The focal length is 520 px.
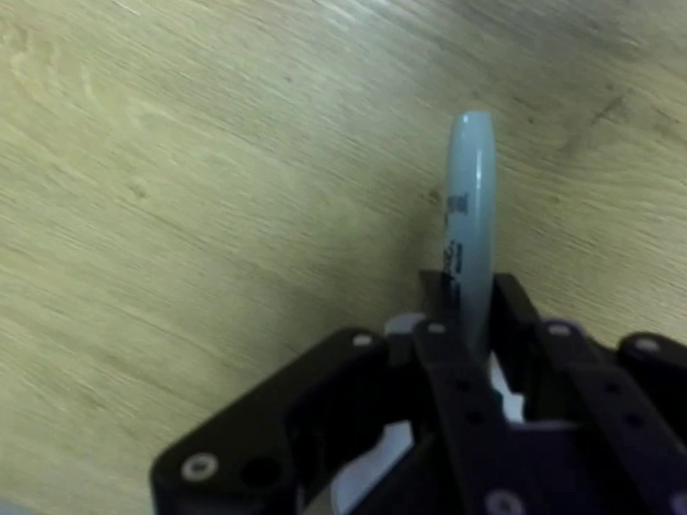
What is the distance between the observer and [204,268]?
0.337 metres

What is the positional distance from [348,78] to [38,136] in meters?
0.189

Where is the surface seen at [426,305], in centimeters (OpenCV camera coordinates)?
(2.4, 1.4, 15.1)

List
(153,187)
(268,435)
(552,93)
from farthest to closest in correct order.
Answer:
1. (153,187)
2. (552,93)
3. (268,435)

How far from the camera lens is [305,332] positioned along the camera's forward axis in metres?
0.345

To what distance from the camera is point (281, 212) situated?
32.3cm

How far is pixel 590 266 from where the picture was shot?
0.317m

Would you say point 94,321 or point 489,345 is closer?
point 489,345

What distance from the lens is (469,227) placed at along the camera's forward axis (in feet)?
0.498

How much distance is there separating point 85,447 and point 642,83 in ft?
1.425

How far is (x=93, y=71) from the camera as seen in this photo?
30.8 cm

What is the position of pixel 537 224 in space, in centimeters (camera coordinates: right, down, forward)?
(11.7, -2.0, 31.3)

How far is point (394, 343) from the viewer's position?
129 mm

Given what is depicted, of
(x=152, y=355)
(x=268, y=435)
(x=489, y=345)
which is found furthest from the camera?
(x=152, y=355)

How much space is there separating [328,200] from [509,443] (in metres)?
0.249

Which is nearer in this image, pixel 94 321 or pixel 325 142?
pixel 325 142

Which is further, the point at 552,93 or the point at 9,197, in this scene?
the point at 9,197

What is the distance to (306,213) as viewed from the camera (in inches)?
12.66

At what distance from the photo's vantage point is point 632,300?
0.322 meters

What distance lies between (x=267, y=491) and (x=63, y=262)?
12.09 inches

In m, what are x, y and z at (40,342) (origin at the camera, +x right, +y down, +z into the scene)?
(-0.204, 0.057, 0.362)

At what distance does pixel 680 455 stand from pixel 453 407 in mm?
34

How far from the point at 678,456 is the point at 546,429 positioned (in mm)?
22
